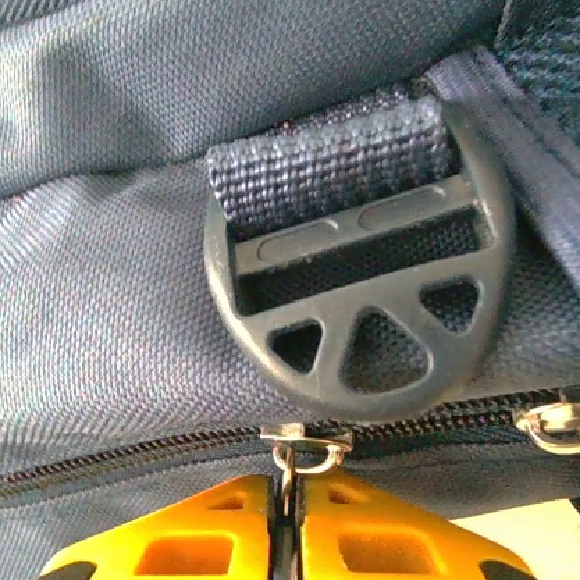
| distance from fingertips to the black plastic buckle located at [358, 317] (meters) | 0.043 |
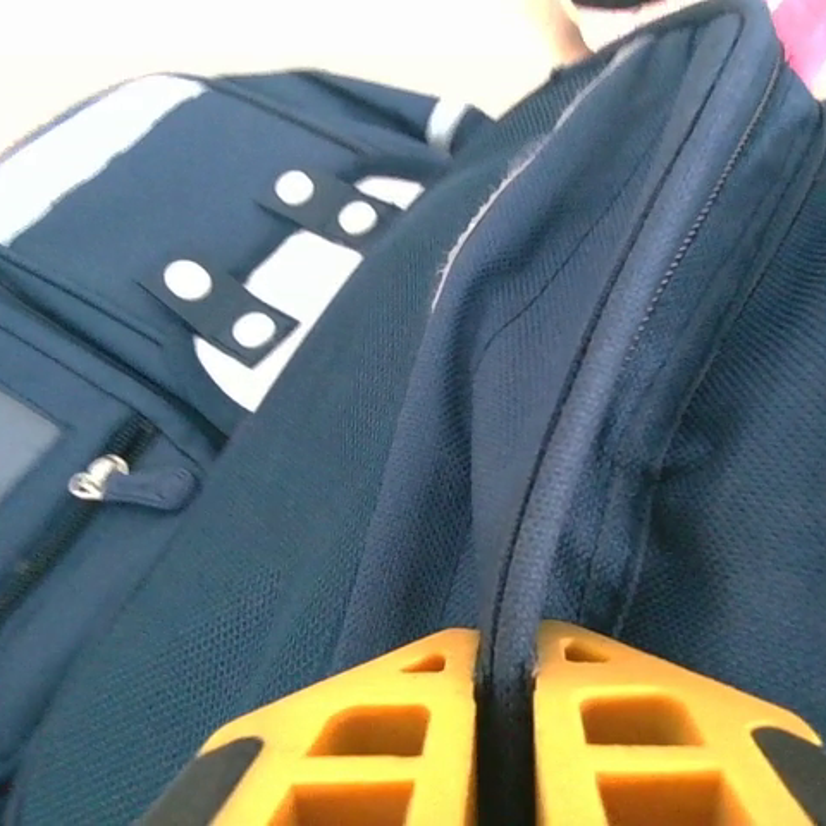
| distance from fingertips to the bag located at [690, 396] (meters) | 0.048 |
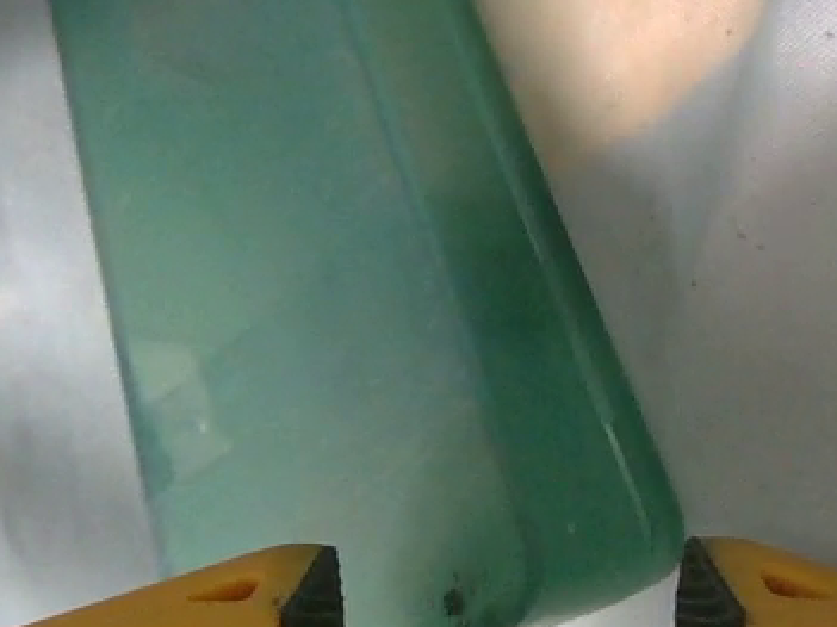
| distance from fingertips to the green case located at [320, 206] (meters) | 0.050 |
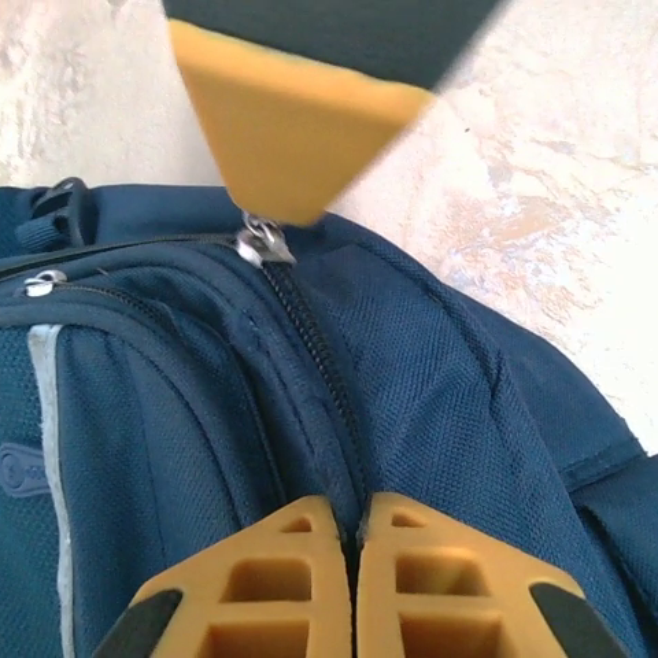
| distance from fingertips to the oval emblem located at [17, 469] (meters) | 0.086 |
